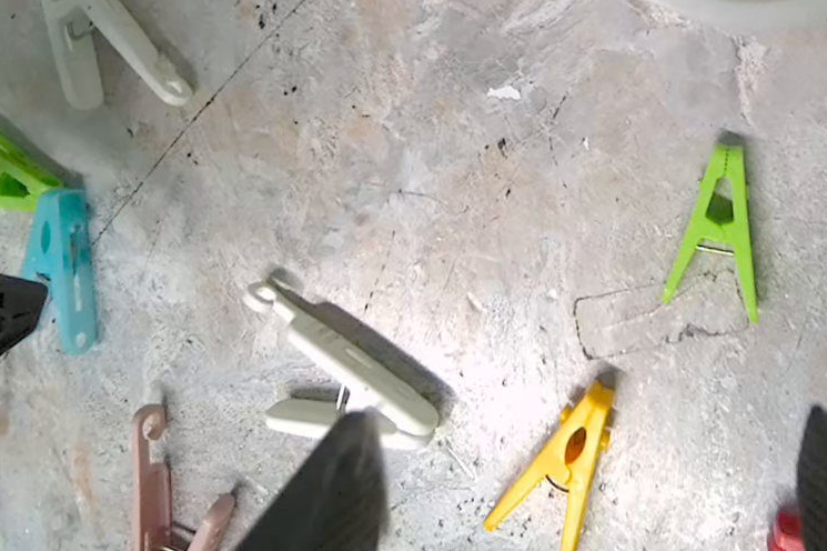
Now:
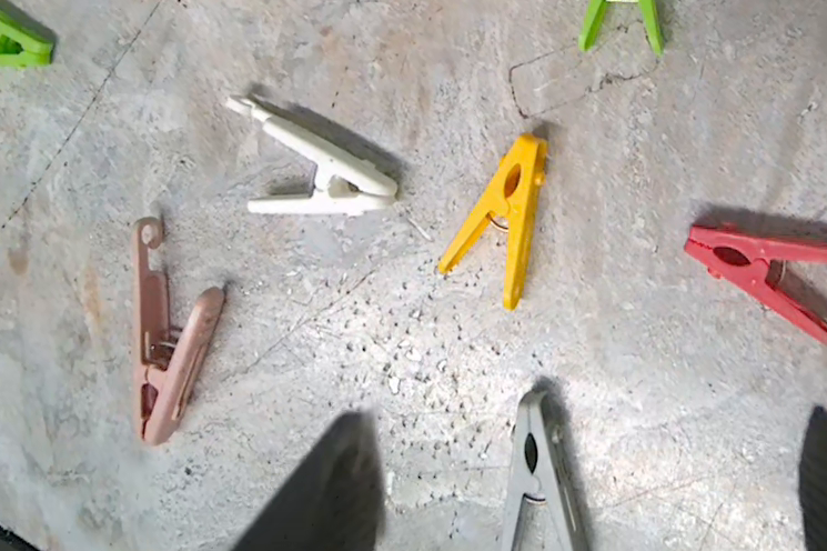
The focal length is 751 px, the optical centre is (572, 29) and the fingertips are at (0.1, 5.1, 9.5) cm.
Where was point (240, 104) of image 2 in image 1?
[259, 299]
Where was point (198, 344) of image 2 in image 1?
out of view
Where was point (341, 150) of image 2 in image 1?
[375, 365]
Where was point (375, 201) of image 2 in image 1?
[413, 440]
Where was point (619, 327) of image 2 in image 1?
out of view
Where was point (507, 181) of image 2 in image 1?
[569, 445]
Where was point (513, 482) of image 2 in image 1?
out of view
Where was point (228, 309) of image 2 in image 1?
[238, 515]
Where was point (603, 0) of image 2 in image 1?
[694, 248]
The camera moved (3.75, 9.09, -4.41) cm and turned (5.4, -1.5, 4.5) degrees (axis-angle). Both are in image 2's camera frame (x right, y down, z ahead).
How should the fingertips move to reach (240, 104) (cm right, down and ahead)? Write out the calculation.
Match in image 1: (259, 299)
Lens distortion: small
Corrected for the turn = (259, 299) rotated by (-5.4, 1.5, -4.5) degrees = (295, 403)
Disparity in y = 403 − 104 = 299 px
Pixels from centre = 403 − 29 = 374 px
Depth = (focal length × move down − pixels from centre × move ahead) ÷ disparity = (751 × 9.09 − 374 × (-4.41)) ÷ 299 = (6826.59 − (-1649.34)) ÷ 299 = 8475.93 ÷ 299 = 28.3 cm
Right of the camera = (x − centre x) × depth ÷ focal length = (240 − 572) × 28.3 ÷ 751 = -12.5 cm
Down from the camera = (y − centre y) × depth ÷ focal length = (104 − 29) × 28.3 ÷ 751 = 2.8 cm
Offset = (right, down, depth) − fingertips = (-12.5, 2.8, 28.3) − (0.1, 5.1, 9.5) = (-12.6, -2.3, 18.8) cm
Is that point where the fingertips would close? no
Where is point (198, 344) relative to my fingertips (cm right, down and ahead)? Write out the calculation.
Match in image 1: out of view, so can't triangulate
Depth ≈ 28.7 cm
Right of the camera ≈ -14.4 cm
Down from the camera ≈ 11.3 cm
Offset = (right, down, depth) − fingertips = (-14.4, 11.3, 28.7) − (0.1, 5.1, 9.5) = (-14.5, 6.2, 19.2) cm
Is that point where the fingertips would close? no
